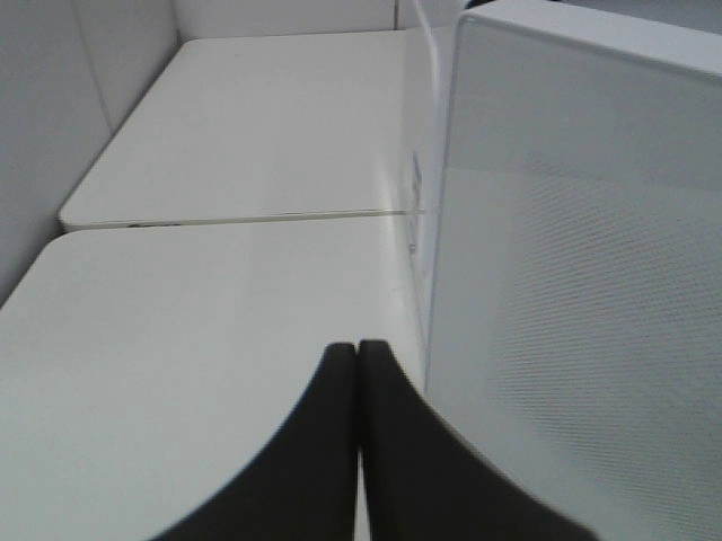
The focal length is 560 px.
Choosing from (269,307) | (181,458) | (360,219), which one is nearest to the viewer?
(181,458)

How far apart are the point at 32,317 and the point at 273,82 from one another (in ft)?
1.739

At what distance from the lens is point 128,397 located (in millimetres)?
397

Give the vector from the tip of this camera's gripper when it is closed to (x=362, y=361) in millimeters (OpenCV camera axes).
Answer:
(1, -10, -15)

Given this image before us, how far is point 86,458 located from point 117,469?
0.081 feet

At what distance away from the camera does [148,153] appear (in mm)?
701

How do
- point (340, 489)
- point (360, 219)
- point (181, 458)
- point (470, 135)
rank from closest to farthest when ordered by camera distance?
point (340, 489)
point (470, 135)
point (181, 458)
point (360, 219)

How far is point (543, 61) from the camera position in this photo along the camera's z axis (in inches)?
7.10

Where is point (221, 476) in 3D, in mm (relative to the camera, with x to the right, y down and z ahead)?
(-84, 141, 343)

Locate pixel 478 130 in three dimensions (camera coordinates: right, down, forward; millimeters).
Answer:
(45, -44, 211)

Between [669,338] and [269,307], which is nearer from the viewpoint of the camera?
[669,338]

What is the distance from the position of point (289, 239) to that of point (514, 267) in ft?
1.116

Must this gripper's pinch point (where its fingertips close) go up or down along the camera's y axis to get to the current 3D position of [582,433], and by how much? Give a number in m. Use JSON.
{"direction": "down", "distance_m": 0.048}

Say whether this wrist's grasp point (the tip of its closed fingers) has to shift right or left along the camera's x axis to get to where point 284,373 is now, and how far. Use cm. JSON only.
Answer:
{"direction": "left", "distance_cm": 5.4}

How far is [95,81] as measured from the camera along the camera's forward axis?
712 mm

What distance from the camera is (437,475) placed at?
71mm

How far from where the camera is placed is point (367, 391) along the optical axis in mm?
95

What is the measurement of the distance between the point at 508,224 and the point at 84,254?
45.7cm

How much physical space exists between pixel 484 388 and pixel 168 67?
86.4cm

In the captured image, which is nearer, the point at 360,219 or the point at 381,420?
the point at 381,420

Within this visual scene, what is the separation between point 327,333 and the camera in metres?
0.435

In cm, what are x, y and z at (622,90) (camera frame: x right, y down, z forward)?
(7.7, -4.6, 16.5)

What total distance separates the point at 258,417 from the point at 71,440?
12.3 cm

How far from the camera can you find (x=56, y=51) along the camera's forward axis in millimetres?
621

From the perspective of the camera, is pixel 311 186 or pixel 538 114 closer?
pixel 538 114

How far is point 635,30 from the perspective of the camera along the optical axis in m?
0.174

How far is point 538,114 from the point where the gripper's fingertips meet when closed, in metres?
0.119
